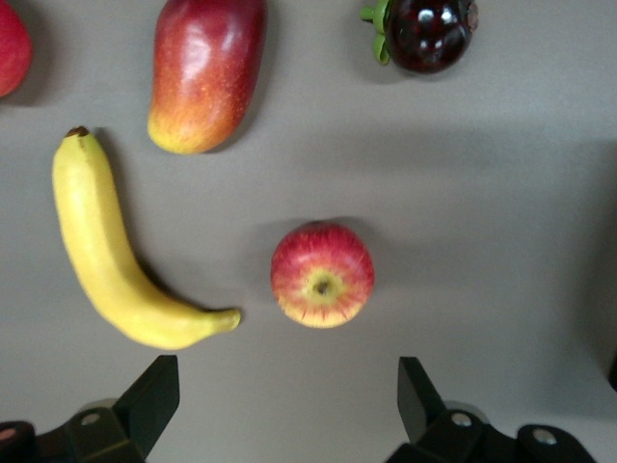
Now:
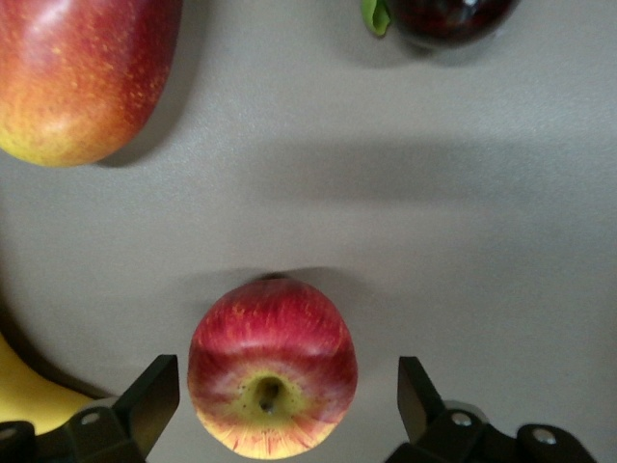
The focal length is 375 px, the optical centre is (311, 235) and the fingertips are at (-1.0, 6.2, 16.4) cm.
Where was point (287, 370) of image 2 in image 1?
[334, 269]
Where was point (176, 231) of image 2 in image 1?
[252, 195]
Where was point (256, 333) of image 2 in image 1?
[316, 247]
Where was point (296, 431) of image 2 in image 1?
[339, 306]
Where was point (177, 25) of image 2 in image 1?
[260, 65]
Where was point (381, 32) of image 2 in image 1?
[384, 62]
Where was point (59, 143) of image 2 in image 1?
[196, 140]
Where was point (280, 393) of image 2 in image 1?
[329, 284]
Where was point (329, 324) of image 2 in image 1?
[357, 243]
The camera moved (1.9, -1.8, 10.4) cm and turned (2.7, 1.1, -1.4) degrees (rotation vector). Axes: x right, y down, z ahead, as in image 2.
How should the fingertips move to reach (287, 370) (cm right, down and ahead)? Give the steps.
Same point in image 1: (334, 269)
Lens distortion: small
Without the rotation = (334, 269) rotated by (-2.7, -1.1, 1.4) degrees = (326, 287)
Parallax in y = 287 − 370 = -83 px
Pixels from centre = 287 − 235 = 52 px
Depth = (focal length × move down − pixels from centre × move ahead) ÷ parallax = (375 × (-1.8) − 52 × 10.4) ÷ (-83) = (-675 − 540.8) ÷ (-83) = -1215.8 ÷ (-83) = 14.6 cm
Right of the camera = (x − centre x) × depth ÷ focal length = (287 − 311) × 14.6 ÷ 375 = -0.9 cm
Down from the camera = (y − centre y) × depth ÷ focal length = (370 − 235) × 14.6 ÷ 375 = 5.3 cm
Offset = (right, down, depth) − fingertips = (-0.9, 5.3, 14.6) − (-1.0, 6.2, 16.4) = (0.1, -0.9, -1.8) cm
If I closed now, would that point be between the fingertips? maybe
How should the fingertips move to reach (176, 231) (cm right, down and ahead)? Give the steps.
Same point in image 1: (252, 195)
Lens distortion: small
Without the rotation = (252, 195) rotated by (-2.7, -1.1, 1.4) degrees = (246, 211)
Parallax in x = 246 − 176 = 70 px
Pixels from centre = 246 − 311 = -65 px
Depth = (focal length × move right − pixels from centre × move ahead) ÷ parallax = (375 × 1.9 − (-65) × 10.4) ÷ 70 = (712.5 − (-676)) ÷ 70 = 1388.5 ÷ 70 = 19.8 cm
Right of the camera = (x − centre x) × depth ÷ focal length = (176 − 311) × 19.8 ÷ 375 = -7.1 cm
Down from the camera = (y − centre y) × depth ÷ focal length = (231 − 235) × 19.8 ÷ 375 = -0.2 cm
Offset = (right, down, depth) − fingertips = (-7.1, -0.2, 19.8) − (-1.0, 6.2, 16.4) = (-6.1, -6.4, 3.4) cm
If I closed now, would that point be between the fingertips? no
